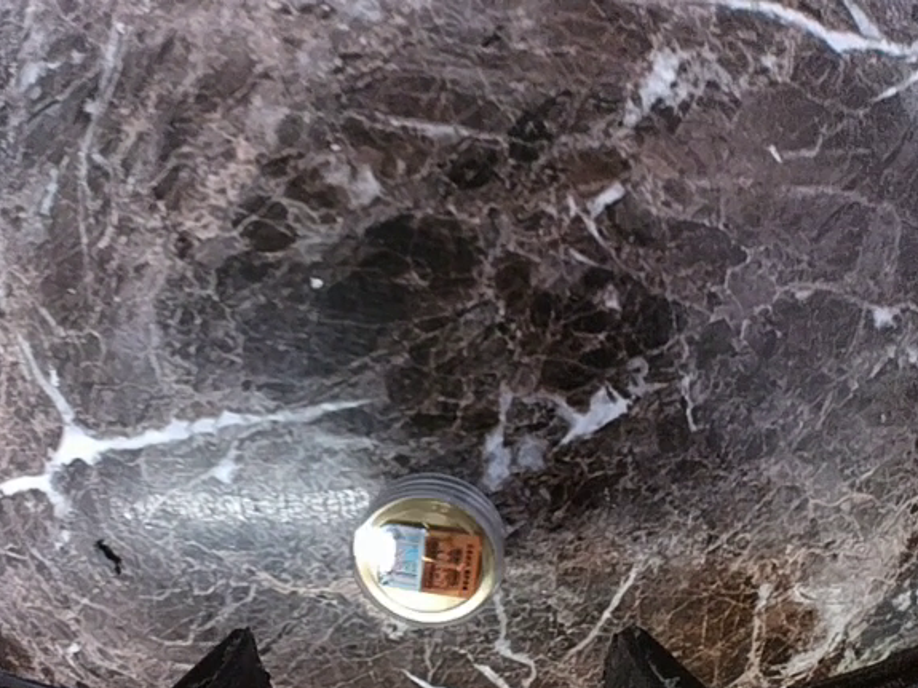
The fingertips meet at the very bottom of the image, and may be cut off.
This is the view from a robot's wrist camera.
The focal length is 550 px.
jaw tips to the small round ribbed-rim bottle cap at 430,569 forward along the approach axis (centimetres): 3.6
